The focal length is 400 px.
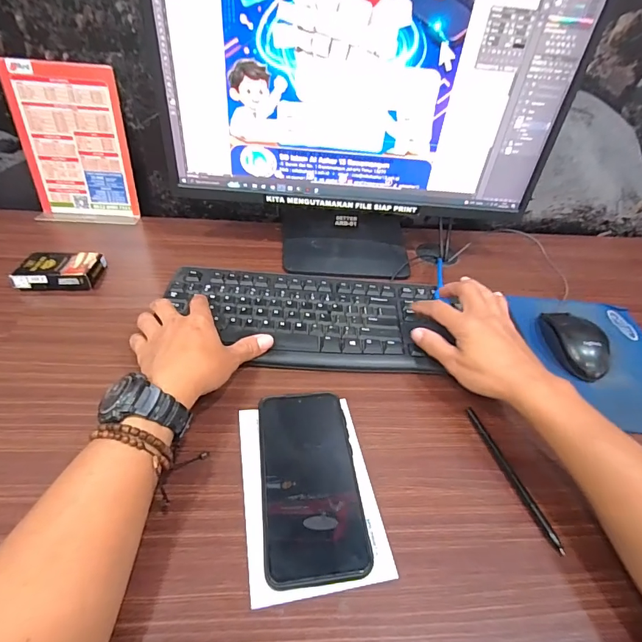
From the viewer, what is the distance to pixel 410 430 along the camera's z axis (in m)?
0.394

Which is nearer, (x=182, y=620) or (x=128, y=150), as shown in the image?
(x=182, y=620)

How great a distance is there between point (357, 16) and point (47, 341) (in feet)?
1.641

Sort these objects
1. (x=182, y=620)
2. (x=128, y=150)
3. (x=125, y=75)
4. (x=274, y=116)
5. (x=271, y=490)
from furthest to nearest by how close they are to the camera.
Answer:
(x=128, y=150) → (x=125, y=75) → (x=274, y=116) → (x=271, y=490) → (x=182, y=620)

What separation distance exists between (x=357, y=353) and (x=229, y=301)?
168 mm

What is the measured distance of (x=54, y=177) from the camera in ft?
2.039

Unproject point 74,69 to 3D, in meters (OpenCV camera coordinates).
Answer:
(-0.339, -0.346, 0.550)

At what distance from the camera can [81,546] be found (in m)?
0.237

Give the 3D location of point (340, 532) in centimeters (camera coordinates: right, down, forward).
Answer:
(1.5, 16.0, 30.4)

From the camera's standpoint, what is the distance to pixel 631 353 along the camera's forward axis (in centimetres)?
50.2

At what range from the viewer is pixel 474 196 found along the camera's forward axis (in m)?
0.565

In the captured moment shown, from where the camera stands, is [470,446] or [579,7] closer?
[470,446]

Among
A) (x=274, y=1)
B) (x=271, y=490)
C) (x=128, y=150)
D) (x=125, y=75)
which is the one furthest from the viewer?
(x=128, y=150)

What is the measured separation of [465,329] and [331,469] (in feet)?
0.615

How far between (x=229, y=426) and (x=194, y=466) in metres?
0.047

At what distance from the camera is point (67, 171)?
2.034 ft

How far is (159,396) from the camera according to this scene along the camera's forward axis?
30.2cm

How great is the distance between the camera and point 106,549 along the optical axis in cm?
24.7

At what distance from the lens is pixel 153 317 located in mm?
418

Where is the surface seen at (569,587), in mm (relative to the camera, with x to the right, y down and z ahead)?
(187, 200, 300)

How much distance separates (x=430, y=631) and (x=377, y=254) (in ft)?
1.510

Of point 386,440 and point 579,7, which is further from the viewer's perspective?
point 579,7

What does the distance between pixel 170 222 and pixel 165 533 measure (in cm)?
51.5
